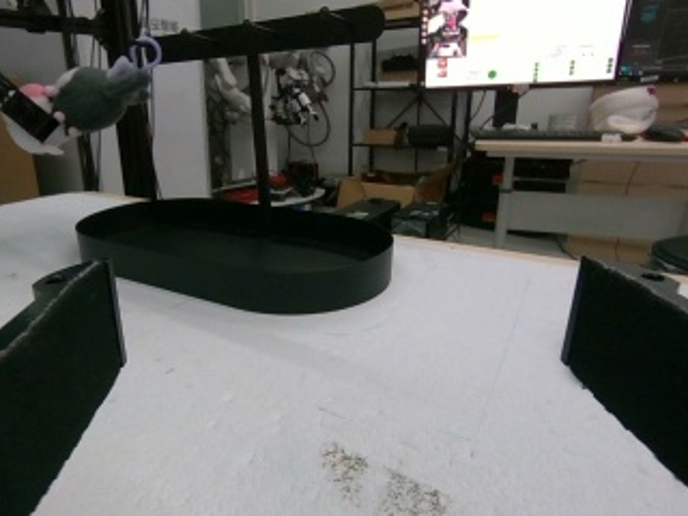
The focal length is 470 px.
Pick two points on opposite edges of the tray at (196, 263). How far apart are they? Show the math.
Physical size ~ 25.3 cm
Edge pixels: (79, 236), (390, 275)
Apparent size = sqrt((390 - 79)**2 + (275 - 236)**2) = 313 px
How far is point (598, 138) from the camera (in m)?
1.312
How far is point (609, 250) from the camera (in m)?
1.948
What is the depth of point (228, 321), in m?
0.298
